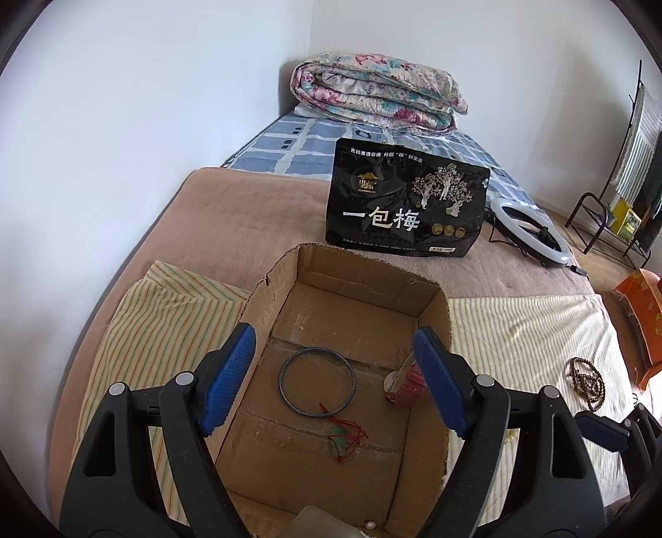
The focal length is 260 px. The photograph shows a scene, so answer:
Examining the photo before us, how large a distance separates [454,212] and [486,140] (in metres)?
1.469

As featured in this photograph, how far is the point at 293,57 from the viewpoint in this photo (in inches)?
34.63

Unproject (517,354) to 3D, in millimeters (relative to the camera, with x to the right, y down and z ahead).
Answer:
(249, 126, 260)

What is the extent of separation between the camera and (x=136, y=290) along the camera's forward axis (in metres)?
0.252

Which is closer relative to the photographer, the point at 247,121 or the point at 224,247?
the point at 224,247

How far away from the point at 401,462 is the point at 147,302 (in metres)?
0.322

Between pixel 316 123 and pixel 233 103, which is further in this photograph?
pixel 316 123

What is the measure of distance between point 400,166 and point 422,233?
10.2 cm

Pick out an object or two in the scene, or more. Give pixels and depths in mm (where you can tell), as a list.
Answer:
- open cardboard box (436,310): 247 mm
- white ring light (528,230)
- black snack bag (404,207): 342 mm
- dark ring bangle (317,381)
- orange box (641,306)
- small pearl (369,526)

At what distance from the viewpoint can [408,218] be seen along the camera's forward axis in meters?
0.348

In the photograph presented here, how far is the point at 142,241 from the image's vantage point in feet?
1.097

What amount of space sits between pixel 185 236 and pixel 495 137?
70.26 inches

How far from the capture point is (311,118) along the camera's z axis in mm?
924

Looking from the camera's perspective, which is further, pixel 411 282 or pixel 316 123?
pixel 316 123

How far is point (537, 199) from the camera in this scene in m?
1.512

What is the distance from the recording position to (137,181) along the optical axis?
0.968 ft

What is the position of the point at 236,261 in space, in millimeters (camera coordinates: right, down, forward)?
(-125, 0, 321)

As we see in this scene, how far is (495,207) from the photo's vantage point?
1.620ft
